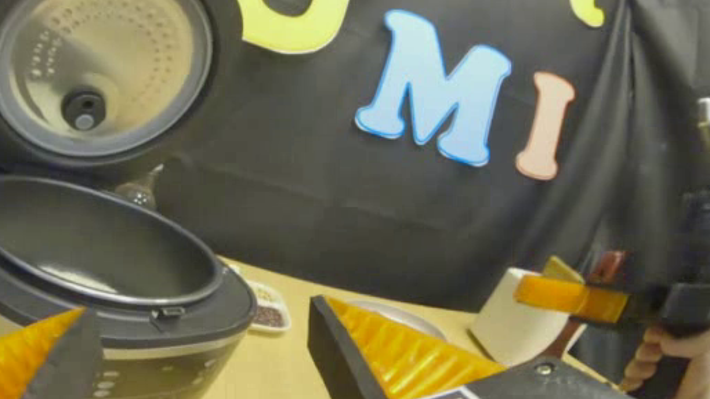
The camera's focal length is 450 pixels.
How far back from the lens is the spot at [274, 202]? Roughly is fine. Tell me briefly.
Somewhere near 91 cm.
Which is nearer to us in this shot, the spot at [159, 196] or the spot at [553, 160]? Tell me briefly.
Looks like the spot at [159, 196].
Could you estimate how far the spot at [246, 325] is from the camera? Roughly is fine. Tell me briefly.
The depth is 28 cm.
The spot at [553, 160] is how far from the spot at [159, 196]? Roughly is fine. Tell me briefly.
Roughly 105 cm.
